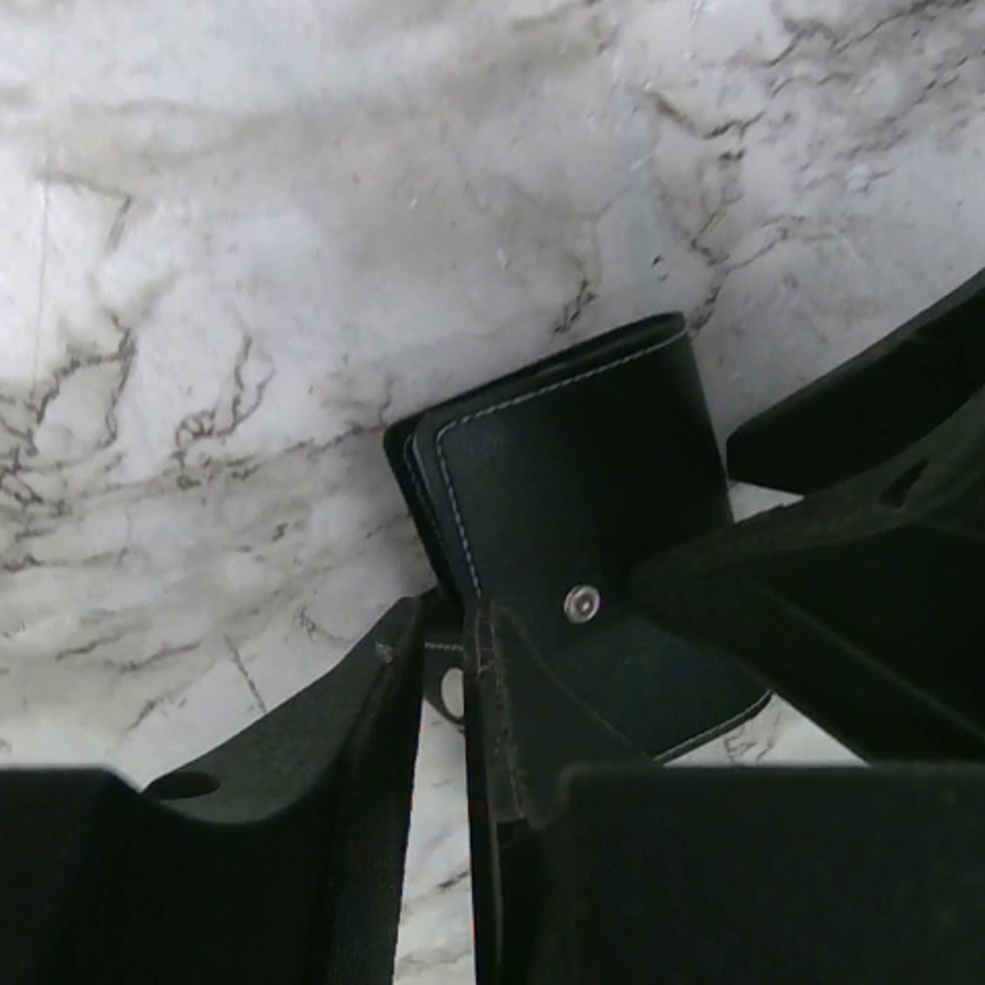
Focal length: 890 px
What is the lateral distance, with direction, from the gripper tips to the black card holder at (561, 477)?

For the black card holder: 24 mm to the right.

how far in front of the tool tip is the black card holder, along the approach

49 mm from the fingertips.

